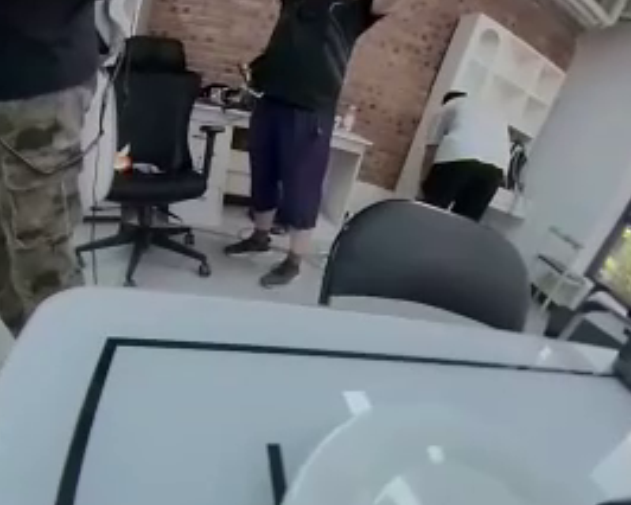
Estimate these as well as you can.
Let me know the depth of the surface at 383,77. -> about 280.6 cm
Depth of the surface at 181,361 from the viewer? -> about 16.6 cm
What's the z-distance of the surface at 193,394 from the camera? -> about 14.9 cm
